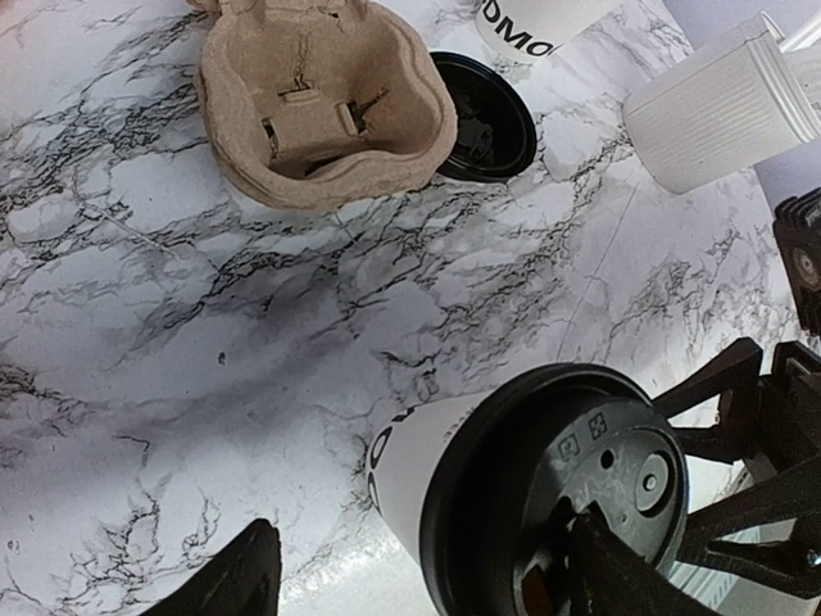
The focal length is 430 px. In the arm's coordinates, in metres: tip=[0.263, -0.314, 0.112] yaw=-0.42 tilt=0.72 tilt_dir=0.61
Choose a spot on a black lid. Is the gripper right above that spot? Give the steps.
Black lid: at (494, 148)
Where the gripper would land: (422, 542)
Offset right in the image ≈ 0.096 m
Offset up in the image ≈ 0.178 m
Image right, in the arm's axes = (cos(yaw), sin(yaw)) = (cos(-0.42), sin(-0.42)) = (0.913, -0.408)
Image up, in the arm's axes = (-sin(yaw), cos(yaw)) = (0.408, 0.913)
Move = offset right · image right + offset up · image up = 0.096 · (0.913, -0.408) + 0.178 · (0.408, 0.913) = (0.160, 0.123) m
Target = tip + move = (0.263, -0.314) + (0.160, 0.123) = (0.423, -0.191) m
Length of the move = √(0.160² + 0.123²) = 0.202 m
Lined up (within 0.02 m)? 0.202 ≥ 0.02, so no
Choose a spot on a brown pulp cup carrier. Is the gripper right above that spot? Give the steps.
Brown pulp cup carrier: at (329, 112)
Where the gripper would land: (422, 542)
Offset right in the image ≈ -0.008 m
Offset up in the image ≈ 0.172 m
Image right, in the arm's axes = (cos(yaw), sin(yaw)) = (cos(-0.42), sin(-0.42)) = (0.913, -0.408)
Image up, in the arm's axes = (-sin(yaw), cos(yaw)) = (0.408, 0.913)
Move = offset right · image right + offset up · image up = -0.008 · (0.913, -0.408) + 0.172 · (0.408, 0.913) = (0.063, 0.160) m
Target = tip + move = (0.263, -0.314) + (0.063, 0.160) = (0.326, -0.154) m
Length of the move = √(0.063² + 0.160²) = 0.172 m
Lined up (within 0.02 m)? 0.172 ≥ 0.02, so no
